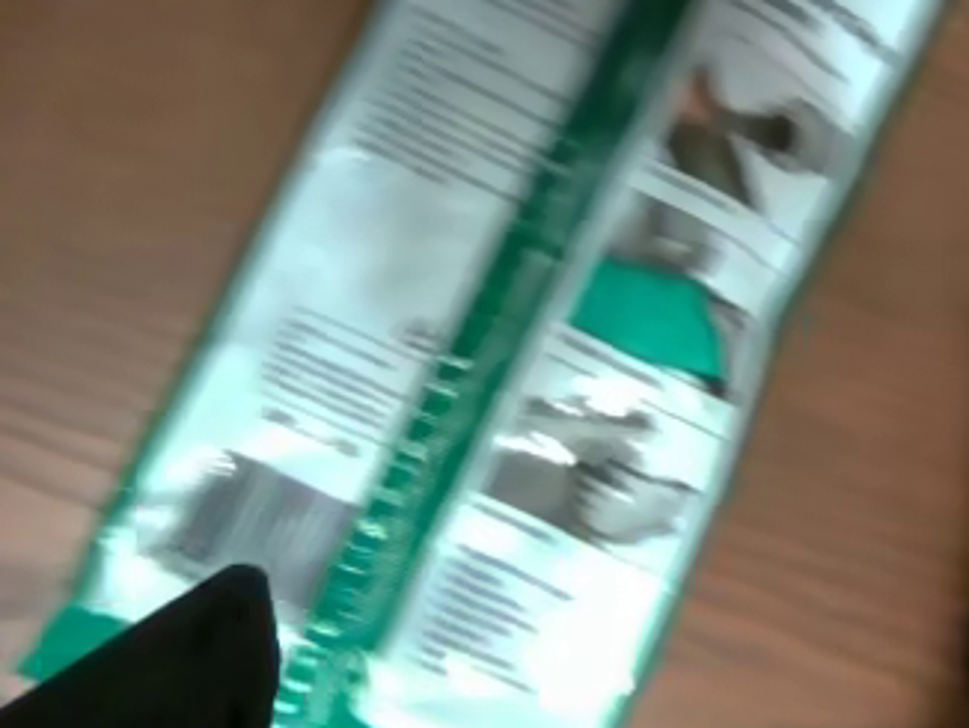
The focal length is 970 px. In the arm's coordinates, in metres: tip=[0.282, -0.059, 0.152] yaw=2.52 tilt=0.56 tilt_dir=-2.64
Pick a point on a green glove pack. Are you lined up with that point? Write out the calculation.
Green glove pack: pixel (444, 441)
Going straight down, the gripper lands at: (455, 442)
Error right in the picture ≈ -0.003 m
Error up in the picture ≈ 0.000 m
Picture right, in the arm's axes = (cos(yaw), sin(yaw)) = (cos(2.52), sin(2.52)) = (-0.813, 0.582)
Picture up, in the arm's axes = (-sin(yaw), cos(yaw)) = (-0.582, -0.813)
Move = error right × picture right + error up × picture up = -0.003 × (-0.813, 0.582) + 0.000 × (-0.582, -0.813) = (0.002, -0.002) m
Goal = tip + move = (0.282, -0.059) + (0.002, -0.002) = (0.284, -0.061) m
Length of the move = √(0.002² + (-0.002)²) = 0.003 m
Lined up (within 0.02 m)? 0.003 < 0.02, so yes
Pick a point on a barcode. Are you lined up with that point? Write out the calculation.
Barcode: pixel (260, 518)
Going straight down, the gripper lands at: (455, 442)
Error right in the picture ≈ -0.046 m
Error up in the picture ≈ -0.018 m
Picture right, in the arm's axes = (cos(yaw), sin(yaw)) = (cos(2.52), sin(2.52)) = (-0.813, 0.582)
Picture up, in the arm's axes = (-sin(yaw), cos(yaw)) = (-0.582, -0.813)
Move = error right × picture right + error up × picture up = -0.046 × (-0.813, 0.582) + (-0.018) × (-0.582, -0.813) = (0.048, -0.012) m
Goal = tip + move = (0.282, -0.059) + (0.048, -0.012) = (0.330, -0.071) m
Length of the move = √(0.048² + (-0.012)²) = 0.049 m
Lined up (within 0.02 m)? 0.049 ≥ 0.02, so no
